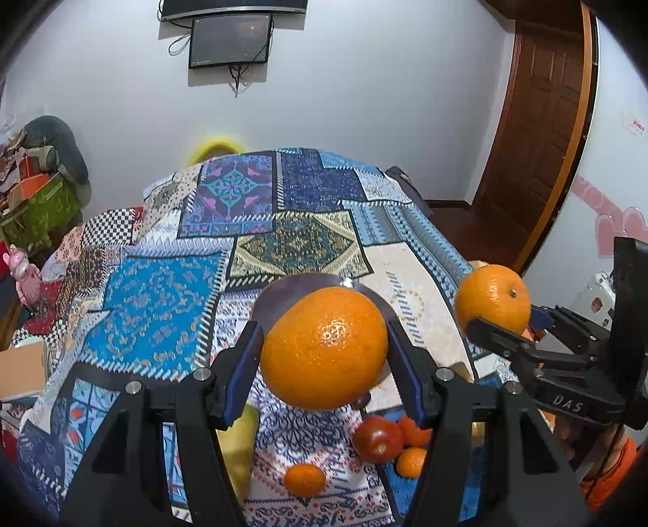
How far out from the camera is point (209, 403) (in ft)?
0.202

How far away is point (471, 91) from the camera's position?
134.2 centimetres

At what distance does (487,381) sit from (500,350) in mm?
210

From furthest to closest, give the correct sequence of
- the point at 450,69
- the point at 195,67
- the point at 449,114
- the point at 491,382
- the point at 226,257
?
the point at 449,114, the point at 450,69, the point at 195,67, the point at 226,257, the point at 491,382

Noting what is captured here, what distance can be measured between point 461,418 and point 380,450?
17.3 centimetres

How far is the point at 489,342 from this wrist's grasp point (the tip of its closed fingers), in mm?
110

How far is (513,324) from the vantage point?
133 mm

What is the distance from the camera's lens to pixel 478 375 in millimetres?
269

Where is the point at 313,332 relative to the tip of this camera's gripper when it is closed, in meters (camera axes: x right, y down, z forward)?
(-0.004, -0.006, -0.034)

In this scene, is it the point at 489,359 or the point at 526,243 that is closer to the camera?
the point at 489,359

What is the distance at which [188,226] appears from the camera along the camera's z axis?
1.486ft

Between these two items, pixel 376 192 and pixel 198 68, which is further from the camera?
pixel 198 68

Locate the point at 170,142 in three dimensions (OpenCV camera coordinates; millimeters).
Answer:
(-837, -641, 1049)

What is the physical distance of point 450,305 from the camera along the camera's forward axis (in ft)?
1.121

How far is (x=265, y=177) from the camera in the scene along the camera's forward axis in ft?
1.803

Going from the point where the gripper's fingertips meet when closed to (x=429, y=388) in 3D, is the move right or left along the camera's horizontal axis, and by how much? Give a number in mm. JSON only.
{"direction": "right", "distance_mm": 35}

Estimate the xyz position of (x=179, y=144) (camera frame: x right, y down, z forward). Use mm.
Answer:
(-790, -634, 1076)

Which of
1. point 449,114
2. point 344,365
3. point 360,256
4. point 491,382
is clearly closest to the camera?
point 344,365

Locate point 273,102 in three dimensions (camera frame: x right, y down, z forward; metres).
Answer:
(-0.277, -0.854, 1.124)

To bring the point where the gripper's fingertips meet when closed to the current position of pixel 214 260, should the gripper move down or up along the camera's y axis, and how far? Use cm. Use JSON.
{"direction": "up", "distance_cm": 3.7}

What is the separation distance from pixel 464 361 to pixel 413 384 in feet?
0.927

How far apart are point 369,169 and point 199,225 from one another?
0.499 metres

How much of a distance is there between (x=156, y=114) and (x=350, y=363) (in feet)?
4.787

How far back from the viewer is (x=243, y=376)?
8.0cm

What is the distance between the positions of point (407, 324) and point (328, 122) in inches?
52.03

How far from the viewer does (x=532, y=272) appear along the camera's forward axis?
1.028m
